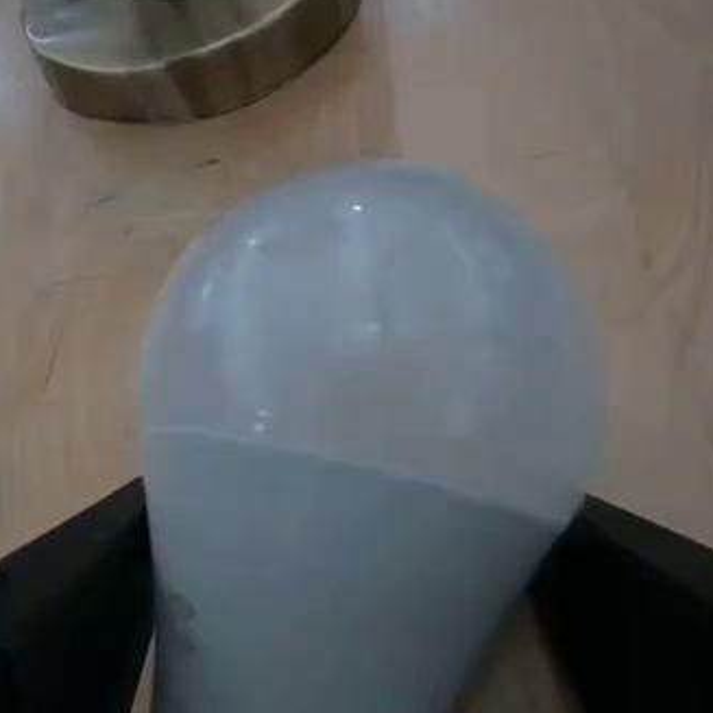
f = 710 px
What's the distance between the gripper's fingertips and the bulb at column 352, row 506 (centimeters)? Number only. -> 2
